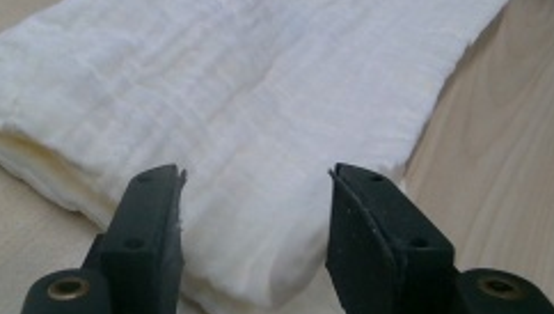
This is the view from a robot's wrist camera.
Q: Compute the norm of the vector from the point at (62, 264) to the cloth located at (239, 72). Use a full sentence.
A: The 3D distance between the point at (62, 264) and the cloth located at (239, 72) comes to 8.6 cm.
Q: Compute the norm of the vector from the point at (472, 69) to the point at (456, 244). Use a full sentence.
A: The 3D distance between the point at (472, 69) and the point at (456, 244) comes to 9.9 cm.
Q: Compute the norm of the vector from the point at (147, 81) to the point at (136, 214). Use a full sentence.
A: The 3D distance between the point at (147, 81) and the point at (136, 214) comes to 7.7 cm.
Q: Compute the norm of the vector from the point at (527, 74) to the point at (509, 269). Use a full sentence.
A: The 3D distance between the point at (527, 74) and the point at (509, 269) comes to 11.4 cm.
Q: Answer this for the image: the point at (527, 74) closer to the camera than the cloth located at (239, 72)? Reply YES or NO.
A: NO
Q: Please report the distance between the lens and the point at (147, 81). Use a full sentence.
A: Looking through the camera, the point at (147, 81) is about 14.8 cm away.
